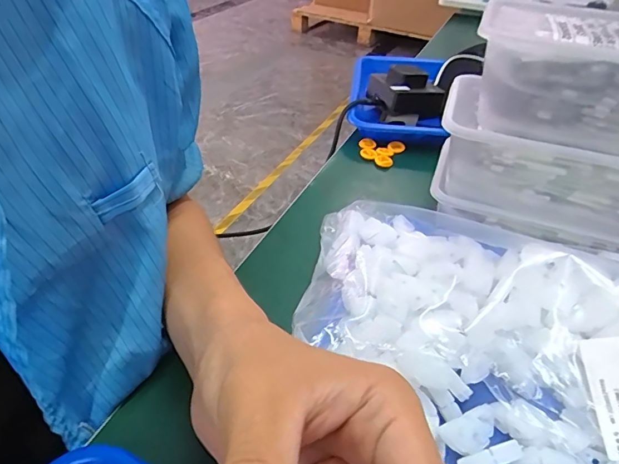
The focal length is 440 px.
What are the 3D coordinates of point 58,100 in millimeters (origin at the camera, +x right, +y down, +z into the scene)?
(-114, -59, 195)

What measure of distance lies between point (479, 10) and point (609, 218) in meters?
0.754

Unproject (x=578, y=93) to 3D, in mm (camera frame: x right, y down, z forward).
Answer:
(162, -84, 267)

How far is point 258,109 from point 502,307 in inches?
78.02

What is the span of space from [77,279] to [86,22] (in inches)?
4.91

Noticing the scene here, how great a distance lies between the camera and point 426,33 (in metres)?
2.243

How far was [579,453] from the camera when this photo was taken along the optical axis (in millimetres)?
233

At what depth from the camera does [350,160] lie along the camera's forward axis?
19.70 inches

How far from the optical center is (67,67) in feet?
0.632

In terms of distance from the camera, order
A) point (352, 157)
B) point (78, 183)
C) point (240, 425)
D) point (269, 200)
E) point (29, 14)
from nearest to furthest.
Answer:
point (240, 425), point (29, 14), point (78, 183), point (352, 157), point (269, 200)

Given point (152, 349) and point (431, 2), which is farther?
point (431, 2)

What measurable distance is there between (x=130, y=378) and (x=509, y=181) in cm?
28.4

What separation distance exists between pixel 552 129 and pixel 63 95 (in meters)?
0.284

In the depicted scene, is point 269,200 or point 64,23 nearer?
point 64,23

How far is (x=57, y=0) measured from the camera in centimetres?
18.4

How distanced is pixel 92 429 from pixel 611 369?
0.293 metres

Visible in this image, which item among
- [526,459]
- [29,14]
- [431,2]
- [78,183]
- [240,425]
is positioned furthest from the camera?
[431,2]

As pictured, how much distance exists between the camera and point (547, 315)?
28.2cm

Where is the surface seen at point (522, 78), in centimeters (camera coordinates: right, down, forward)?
(13.2, -9.5, 27.3)

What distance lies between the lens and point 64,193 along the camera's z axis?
0.678 feet

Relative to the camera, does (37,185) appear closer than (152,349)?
Yes

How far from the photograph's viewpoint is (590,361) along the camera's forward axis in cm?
24.0

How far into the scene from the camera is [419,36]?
2.261 metres
